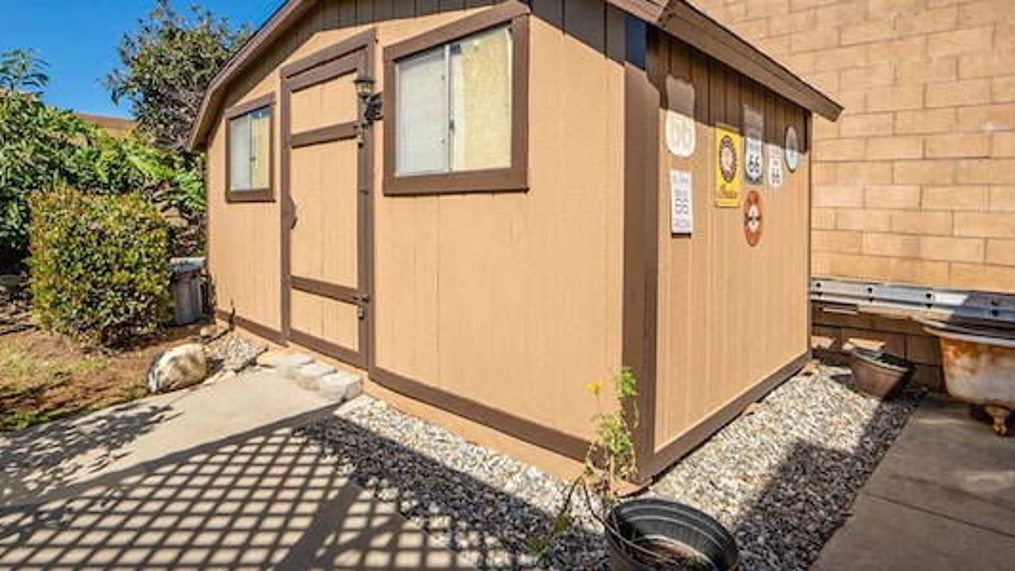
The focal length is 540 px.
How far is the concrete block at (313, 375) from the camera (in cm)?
467.4
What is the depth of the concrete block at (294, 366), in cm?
499.2
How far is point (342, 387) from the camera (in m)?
4.393
